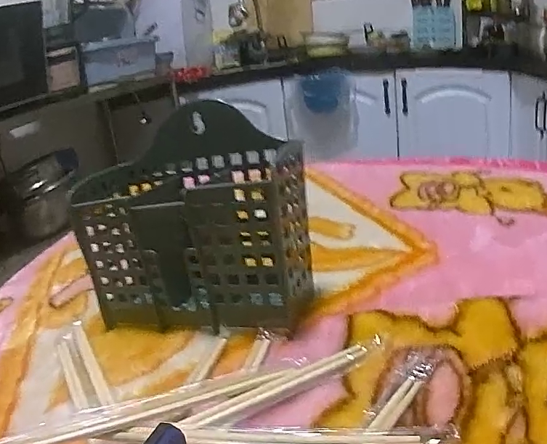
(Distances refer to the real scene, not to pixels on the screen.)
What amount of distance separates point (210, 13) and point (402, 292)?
2204 mm

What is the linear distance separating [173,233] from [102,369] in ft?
0.375

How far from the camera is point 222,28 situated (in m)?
2.168

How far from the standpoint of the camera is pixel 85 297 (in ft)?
1.397

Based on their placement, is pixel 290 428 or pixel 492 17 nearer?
pixel 290 428

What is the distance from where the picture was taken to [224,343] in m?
0.302

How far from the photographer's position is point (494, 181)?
1.844ft

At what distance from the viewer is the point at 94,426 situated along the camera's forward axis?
20.9 cm

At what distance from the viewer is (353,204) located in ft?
1.754

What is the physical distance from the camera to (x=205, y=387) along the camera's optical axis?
0.248 meters

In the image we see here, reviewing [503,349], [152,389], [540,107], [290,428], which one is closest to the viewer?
[290,428]

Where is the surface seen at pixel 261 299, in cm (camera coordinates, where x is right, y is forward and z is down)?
(-0.9, 30.7, 5.4)

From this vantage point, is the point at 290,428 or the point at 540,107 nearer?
the point at 290,428

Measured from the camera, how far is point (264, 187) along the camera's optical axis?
10.72 inches

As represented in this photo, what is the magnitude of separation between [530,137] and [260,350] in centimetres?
123.8

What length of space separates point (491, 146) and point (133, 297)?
4.844 feet

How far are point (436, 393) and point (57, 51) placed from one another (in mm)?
1349

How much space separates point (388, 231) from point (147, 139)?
5.276ft

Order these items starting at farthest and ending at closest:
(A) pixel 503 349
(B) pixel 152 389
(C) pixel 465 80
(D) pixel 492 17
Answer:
(D) pixel 492 17 > (C) pixel 465 80 > (B) pixel 152 389 > (A) pixel 503 349

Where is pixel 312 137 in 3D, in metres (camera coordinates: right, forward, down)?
(0.139, 1.677, -0.323)

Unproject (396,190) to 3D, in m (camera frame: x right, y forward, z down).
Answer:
(0.157, 0.565, -0.043)

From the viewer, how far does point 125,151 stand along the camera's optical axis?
75.36 inches

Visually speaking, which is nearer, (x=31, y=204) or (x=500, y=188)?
(x=500, y=188)
